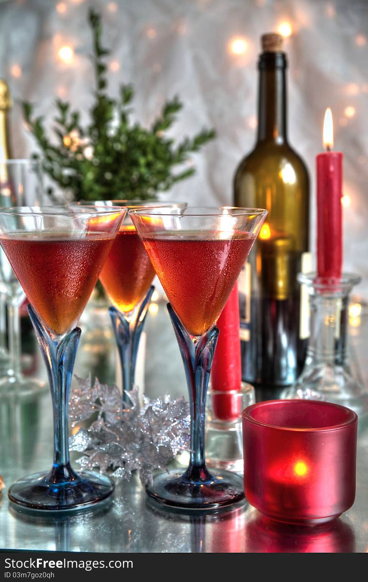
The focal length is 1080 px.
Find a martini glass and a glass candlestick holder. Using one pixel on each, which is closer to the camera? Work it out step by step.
Martini glass: pixel (195, 313), depth ≈ 74.0 cm
Glass candlestick holder: pixel (226, 427), depth ≈ 81.9 cm
Depths: 74.0 < 81.9
Closer: martini glass
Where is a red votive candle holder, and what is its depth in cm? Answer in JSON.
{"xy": [299, 459], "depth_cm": 69.2}
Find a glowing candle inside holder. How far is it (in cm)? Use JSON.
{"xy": [329, 207], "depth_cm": 89.7}
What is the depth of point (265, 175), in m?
1.040
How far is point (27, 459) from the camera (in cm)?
85.5
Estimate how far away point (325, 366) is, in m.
0.964
